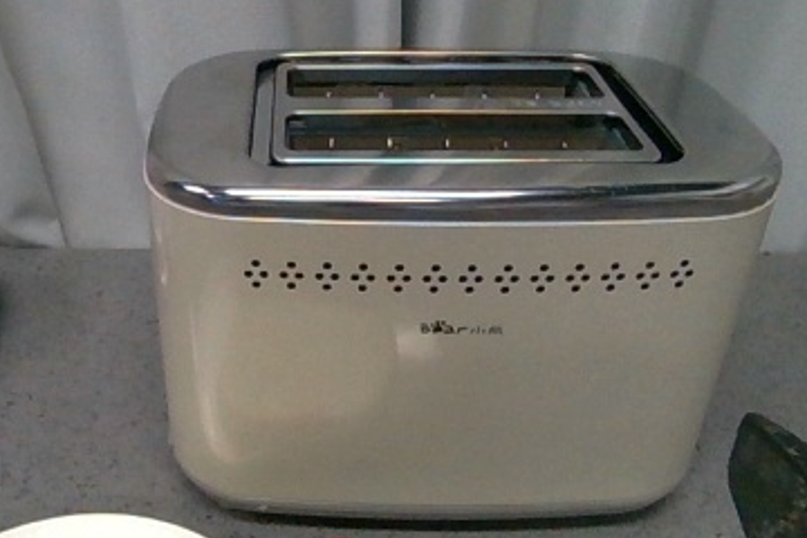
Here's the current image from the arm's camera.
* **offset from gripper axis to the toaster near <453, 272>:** Right by 5.9 cm, down by 10.9 cm
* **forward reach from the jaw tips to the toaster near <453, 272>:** 20.7 cm
